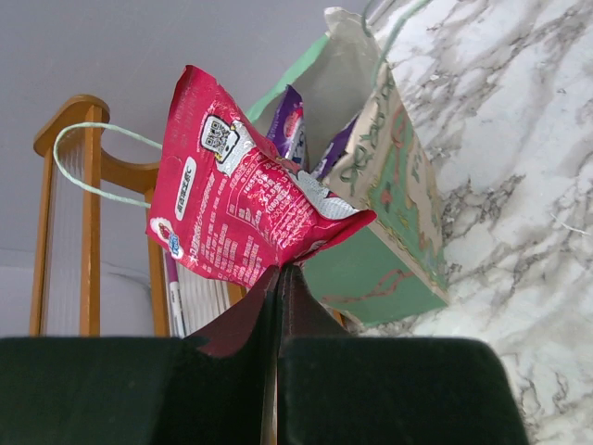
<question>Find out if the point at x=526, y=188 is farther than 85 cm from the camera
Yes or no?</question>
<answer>no</answer>
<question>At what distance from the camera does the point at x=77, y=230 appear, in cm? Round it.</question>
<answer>The depth is 38 cm.</answer>
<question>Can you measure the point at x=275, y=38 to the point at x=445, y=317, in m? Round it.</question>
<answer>Straight line: 0.45 m.</answer>
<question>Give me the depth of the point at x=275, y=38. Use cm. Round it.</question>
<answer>The point at x=275, y=38 sits about 54 cm away.</answer>
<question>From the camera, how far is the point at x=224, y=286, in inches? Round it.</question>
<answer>Around 16 in.</answer>
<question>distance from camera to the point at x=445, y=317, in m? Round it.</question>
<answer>The point at x=445, y=317 sits about 0.41 m away.</answer>
